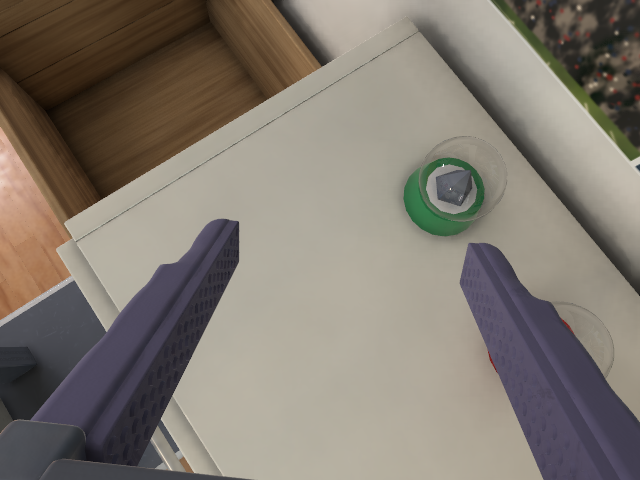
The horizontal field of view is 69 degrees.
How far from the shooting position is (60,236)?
1.468m

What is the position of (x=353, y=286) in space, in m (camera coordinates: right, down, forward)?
(0.022, 0.030, 0.303)

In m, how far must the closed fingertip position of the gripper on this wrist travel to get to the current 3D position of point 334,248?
0.140

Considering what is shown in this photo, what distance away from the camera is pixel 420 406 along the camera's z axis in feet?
0.947

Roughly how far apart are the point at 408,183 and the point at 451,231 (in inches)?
1.71

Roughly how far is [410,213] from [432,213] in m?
0.020

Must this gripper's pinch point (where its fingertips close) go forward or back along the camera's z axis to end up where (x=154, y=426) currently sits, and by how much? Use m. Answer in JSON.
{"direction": "back", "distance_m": 0.070}

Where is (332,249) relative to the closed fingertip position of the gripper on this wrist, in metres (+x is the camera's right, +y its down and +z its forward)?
(-0.003, 0.002, 0.140)

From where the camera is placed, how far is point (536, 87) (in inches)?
12.04

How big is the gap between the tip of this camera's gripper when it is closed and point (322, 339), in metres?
0.139

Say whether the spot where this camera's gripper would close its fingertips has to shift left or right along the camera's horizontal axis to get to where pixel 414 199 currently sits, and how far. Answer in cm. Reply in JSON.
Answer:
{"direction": "right", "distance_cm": 5.1}

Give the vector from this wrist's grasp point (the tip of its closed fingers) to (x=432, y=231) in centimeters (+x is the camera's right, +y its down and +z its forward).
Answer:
(6.5, -1.0, 14.3)

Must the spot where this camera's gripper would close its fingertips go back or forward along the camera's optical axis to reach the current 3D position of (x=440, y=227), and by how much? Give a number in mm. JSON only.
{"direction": "forward", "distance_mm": 137}

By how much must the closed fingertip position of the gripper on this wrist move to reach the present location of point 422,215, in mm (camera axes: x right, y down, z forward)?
(56, -21, 136)

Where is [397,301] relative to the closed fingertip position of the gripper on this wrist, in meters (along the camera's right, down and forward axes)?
(0.040, 0.036, 0.135)

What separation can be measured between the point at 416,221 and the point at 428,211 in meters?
0.017

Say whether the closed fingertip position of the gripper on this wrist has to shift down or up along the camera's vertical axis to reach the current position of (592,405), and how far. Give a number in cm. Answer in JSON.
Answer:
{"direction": "down", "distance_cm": 2.8}

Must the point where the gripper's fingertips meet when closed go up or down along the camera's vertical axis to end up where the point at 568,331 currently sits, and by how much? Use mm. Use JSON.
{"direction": "down", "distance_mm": 18}

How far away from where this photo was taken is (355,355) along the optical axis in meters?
0.293

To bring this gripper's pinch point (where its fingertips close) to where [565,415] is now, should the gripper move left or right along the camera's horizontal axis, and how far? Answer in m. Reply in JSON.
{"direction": "right", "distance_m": 0.036}
